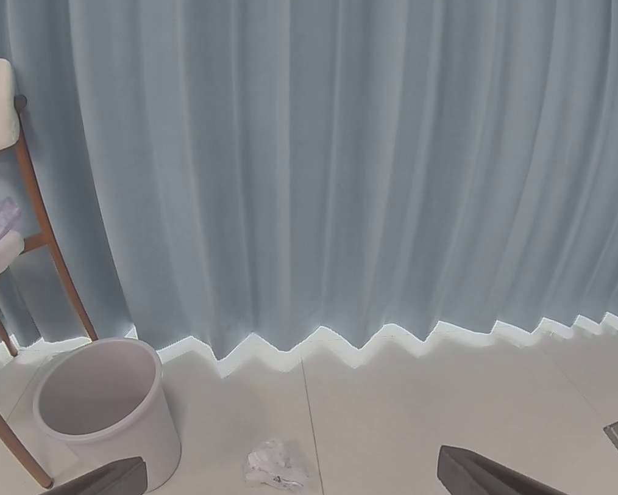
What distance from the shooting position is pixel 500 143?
644 mm

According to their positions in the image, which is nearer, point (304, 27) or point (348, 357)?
point (304, 27)

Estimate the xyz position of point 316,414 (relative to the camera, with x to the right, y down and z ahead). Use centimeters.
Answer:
(1.8, 36.4, 63.3)

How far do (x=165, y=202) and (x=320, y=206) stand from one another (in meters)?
0.349

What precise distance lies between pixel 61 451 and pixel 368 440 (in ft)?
2.242

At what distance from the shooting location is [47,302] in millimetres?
706

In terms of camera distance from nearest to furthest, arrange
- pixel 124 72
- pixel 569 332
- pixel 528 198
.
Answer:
pixel 124 72
pixel 528 198
pixel 569 332

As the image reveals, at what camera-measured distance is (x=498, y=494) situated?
5.6 centimetres

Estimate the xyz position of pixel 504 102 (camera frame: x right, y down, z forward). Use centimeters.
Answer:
(41.5, -32.4, 60.5)

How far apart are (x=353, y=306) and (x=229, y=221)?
365 millimetres

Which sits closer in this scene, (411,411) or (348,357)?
(411,411)

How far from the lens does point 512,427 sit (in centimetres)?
57.8

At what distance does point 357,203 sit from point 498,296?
508 mm

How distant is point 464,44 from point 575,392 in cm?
89.4

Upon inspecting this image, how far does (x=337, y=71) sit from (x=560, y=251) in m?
0.760

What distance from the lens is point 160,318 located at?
0.769m

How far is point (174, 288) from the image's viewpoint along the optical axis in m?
0.772

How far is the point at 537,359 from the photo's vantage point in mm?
777

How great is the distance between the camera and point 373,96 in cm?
60.1

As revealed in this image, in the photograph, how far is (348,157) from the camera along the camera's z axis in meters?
0.672

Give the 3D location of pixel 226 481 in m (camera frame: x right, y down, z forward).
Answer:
(-0.156, 0.432, 0.479)

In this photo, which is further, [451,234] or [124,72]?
[451,234]

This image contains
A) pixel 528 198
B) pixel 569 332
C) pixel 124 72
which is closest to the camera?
pixel 124 72
